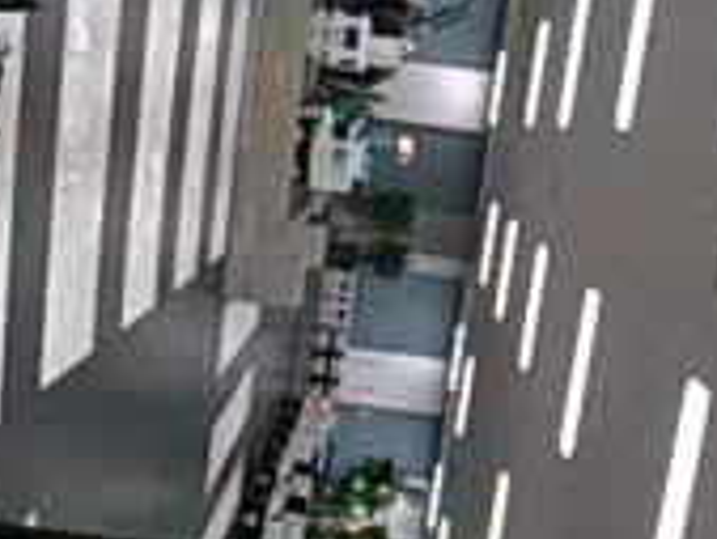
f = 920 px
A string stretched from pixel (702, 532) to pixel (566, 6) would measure 6.4 m.
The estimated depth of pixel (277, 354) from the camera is 10.7 m.
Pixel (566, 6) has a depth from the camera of 9.1 m.
